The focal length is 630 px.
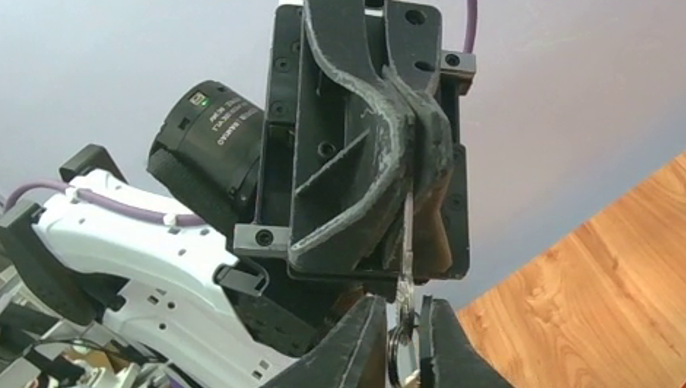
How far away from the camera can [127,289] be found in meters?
0.513

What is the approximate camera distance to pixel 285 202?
229 millimetres

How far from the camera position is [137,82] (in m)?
0.767

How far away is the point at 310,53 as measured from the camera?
0.229 meters

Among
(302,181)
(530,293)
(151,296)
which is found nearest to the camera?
(302,181)

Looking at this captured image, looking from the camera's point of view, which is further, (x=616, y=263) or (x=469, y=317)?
(x=469, y=317)

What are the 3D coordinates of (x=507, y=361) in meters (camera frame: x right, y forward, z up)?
(0.180, 0.658, -0.183)

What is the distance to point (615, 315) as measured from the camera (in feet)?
1.947

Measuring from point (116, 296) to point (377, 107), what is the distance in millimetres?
415

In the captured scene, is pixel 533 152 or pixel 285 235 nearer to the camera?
pixel 285 235

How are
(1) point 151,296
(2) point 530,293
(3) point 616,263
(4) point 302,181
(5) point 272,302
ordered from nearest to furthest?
(4) point 302,181 → (5) point 272,302 → (1) point 151,296 → (3) point 616,263 → (2) point 530,293

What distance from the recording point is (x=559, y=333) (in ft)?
2.074

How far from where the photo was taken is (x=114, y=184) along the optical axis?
466mm

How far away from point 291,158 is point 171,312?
32.6 cm

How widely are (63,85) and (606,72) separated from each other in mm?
641

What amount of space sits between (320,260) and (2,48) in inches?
27.54

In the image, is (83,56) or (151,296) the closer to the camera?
(151,296)

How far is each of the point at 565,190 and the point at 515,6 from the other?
0.242 metres

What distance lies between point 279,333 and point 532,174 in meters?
0.530

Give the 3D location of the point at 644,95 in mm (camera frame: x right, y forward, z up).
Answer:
(378, 752, 124)

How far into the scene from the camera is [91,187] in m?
0.466

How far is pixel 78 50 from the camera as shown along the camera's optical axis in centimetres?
75.7

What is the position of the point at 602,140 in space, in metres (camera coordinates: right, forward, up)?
(0.332, 0.772, 0.069)
